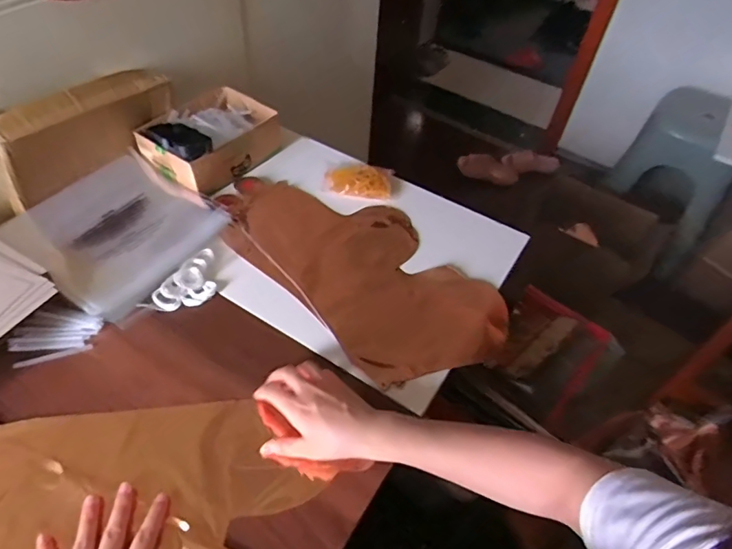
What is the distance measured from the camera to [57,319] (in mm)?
574

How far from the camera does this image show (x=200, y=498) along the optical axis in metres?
0.464

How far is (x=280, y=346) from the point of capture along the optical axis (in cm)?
57.9

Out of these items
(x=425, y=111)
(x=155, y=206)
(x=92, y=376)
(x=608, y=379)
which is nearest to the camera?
(x=92, y=376)

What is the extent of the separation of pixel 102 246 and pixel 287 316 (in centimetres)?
25.9

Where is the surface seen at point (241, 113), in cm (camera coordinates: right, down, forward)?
(-20.2, -26.1, 78.6)

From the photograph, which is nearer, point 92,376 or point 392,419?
point 392,419

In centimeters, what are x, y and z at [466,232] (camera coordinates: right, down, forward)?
(15.7, -6.6, 76.0)

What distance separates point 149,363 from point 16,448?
0.141m

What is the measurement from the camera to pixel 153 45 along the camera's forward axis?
81.2 centimetres

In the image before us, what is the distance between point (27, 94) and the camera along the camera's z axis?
739 mm

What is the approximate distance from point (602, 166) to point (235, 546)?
2508mm

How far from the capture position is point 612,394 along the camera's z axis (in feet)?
4.792

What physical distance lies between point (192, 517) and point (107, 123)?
20.50 inches

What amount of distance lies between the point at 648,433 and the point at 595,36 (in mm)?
1365

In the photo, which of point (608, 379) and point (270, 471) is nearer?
point (270, 471)

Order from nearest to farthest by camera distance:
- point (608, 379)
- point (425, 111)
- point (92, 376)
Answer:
1. point (92, 376)
2. point (608, 379)
3. point (425, 111)

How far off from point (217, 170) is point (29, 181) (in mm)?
233

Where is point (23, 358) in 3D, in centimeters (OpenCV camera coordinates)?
(-38.8, 9.5, 54.8)

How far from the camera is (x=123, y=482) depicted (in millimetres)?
460

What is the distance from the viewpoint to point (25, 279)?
0.557m

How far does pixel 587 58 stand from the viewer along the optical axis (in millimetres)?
1787

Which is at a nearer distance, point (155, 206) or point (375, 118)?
point (155, 206)
